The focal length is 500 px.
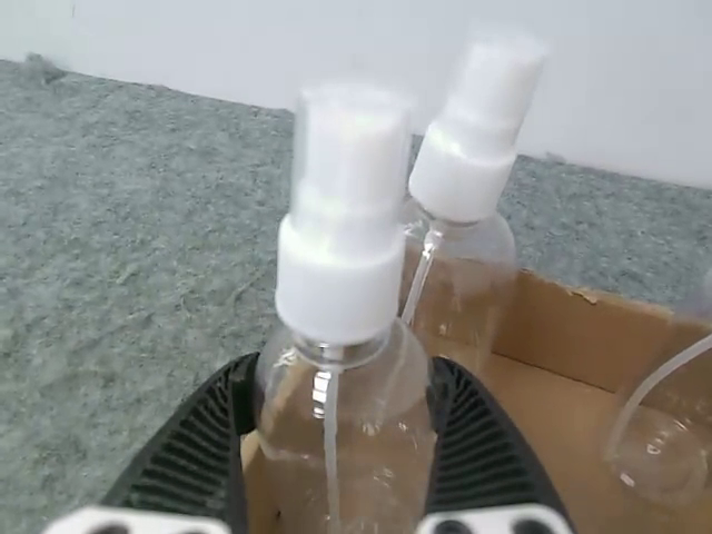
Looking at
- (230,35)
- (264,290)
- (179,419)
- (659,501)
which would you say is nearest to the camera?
(179,419)

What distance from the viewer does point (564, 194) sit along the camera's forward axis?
32.5 centimetres

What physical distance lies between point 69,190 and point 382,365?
27.8 centimetres

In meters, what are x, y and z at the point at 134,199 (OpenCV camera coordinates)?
(-0.138, -0.041, 0.299)

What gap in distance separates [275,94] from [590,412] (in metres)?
0.287

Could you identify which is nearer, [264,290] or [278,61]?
[264,290]

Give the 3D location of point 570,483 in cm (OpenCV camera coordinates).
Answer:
(7.8, 8.2, 19.2)

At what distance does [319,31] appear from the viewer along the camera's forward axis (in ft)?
1.066

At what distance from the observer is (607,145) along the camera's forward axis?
0.327 meters

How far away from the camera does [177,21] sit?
0.343 metres

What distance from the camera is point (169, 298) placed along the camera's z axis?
245mm

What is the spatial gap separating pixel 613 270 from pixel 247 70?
0.899 feet

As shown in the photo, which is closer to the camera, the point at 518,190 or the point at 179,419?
the point at 179,419

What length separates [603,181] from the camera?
33.1 cm

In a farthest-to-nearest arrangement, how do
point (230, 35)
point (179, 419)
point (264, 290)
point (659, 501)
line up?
point (230, 35) > point (264, 290) > point (659, 501) > point (179, 419)

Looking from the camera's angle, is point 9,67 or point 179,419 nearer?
point 179,419

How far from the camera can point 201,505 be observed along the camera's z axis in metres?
0.083

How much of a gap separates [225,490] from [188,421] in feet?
0.060

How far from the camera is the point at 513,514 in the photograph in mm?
77

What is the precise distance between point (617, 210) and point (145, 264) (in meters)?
0.279

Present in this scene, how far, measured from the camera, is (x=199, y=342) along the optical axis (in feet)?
0.747

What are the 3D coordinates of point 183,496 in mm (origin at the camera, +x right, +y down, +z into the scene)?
(-30, 38, 83)

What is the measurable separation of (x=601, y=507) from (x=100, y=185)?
1.017ft
